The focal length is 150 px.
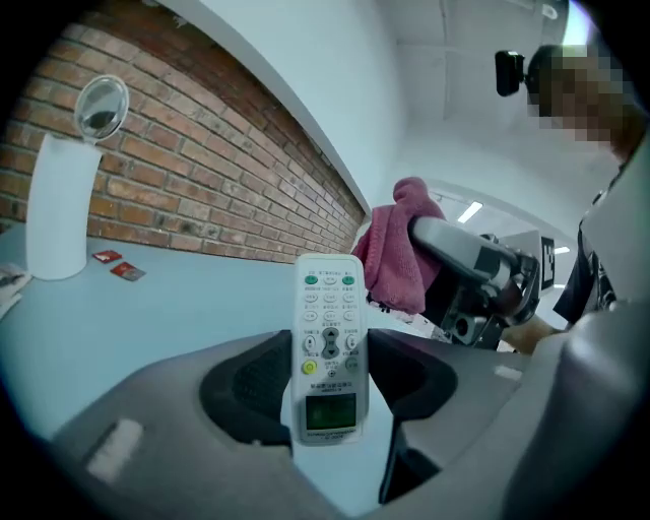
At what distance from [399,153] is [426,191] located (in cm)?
215.9

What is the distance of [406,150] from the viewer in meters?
1.631

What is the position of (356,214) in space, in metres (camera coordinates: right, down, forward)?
(0.295, -0.405, 1.499)

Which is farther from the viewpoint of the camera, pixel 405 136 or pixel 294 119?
pixel 405 136

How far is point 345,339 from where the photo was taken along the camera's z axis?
0.083 meters

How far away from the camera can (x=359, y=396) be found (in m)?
0.070

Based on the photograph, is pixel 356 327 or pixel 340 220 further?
pixel 340 220

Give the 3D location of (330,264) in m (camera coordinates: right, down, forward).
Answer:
(0.002, 0.006, 0.097)

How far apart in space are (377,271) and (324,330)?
0.054 m

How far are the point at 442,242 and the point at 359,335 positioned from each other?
8.5cm

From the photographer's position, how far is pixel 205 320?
8.65 inches

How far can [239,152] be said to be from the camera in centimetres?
45.5

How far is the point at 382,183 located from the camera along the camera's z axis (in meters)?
1.427

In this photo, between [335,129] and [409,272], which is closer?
[409,272]

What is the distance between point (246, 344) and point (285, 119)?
0.807 m

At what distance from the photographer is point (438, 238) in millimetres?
94

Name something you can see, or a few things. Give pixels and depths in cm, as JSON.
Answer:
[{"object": "white remote control", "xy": [327, 344], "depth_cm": 8.1}]

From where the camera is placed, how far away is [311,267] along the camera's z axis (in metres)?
0.096
